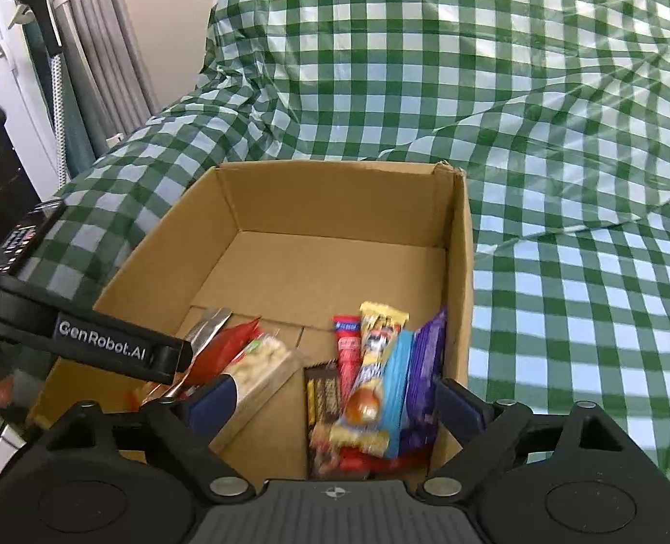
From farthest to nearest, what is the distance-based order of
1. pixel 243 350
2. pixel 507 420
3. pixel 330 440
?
1. pixel 243 350
2. pixel 330 440
3. pixel 507 420

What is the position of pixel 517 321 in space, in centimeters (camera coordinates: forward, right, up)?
(33.4, 18.6, -4.9)

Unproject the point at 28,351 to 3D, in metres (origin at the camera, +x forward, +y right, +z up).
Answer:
(0.235, -0.279, -0.066)

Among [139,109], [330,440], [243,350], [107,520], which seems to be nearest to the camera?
[107,520]

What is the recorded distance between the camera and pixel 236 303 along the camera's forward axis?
1.212 ft

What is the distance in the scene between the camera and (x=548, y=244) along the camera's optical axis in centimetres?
40.1

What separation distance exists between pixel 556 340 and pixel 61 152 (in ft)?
3.008

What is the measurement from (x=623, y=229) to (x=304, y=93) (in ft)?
1.849

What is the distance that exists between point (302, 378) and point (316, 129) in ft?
1.524

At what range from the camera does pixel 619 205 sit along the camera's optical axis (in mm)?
406

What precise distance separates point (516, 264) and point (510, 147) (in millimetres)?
186

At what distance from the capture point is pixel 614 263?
361 millimetres

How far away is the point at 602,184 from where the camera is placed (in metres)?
0.416

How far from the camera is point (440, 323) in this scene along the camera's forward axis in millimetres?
273

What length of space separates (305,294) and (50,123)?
2.872 ft

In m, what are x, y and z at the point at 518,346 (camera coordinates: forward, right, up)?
(0.313, 0.178, -0.070)

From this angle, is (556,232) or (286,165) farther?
(556,232)

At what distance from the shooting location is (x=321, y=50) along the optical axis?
546 mm

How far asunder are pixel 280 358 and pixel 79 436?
0.708 feet

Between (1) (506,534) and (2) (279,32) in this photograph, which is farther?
(2) (279,32)

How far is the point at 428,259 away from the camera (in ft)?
1.242

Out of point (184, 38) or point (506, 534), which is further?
point (184, 38)

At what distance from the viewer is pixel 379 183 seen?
0.358m
